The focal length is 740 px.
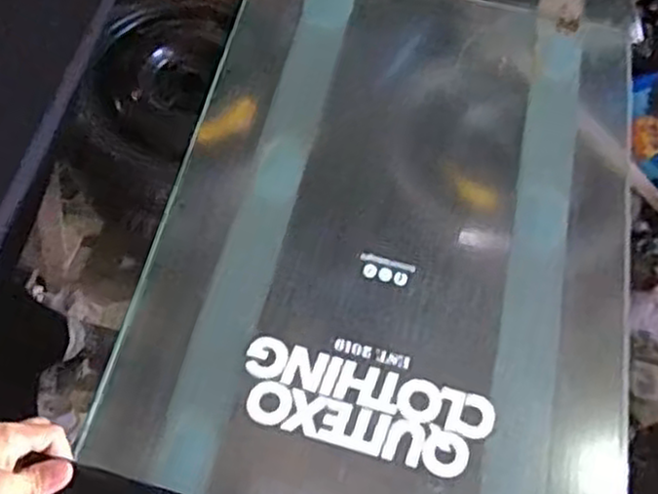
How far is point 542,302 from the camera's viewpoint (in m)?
0.68

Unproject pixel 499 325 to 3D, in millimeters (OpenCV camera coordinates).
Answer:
(141, 64, 661)

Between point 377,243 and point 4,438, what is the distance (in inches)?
13.57

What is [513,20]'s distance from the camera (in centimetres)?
83.1

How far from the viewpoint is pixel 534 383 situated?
0.64m

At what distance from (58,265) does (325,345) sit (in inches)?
38.30

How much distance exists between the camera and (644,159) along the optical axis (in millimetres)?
1517

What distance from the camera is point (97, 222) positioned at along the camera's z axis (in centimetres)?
145.6

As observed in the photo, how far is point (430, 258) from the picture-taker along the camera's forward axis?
677 mm

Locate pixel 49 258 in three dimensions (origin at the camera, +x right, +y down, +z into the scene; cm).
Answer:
(-55.6, 2.1, 142.1)

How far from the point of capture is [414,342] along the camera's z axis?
63.8cm

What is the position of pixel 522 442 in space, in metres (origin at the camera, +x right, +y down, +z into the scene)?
(0.149, 0.152, 0.624)

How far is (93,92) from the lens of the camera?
52.91 inches

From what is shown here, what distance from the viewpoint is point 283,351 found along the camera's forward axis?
61.8cm

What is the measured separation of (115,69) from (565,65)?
0.86m
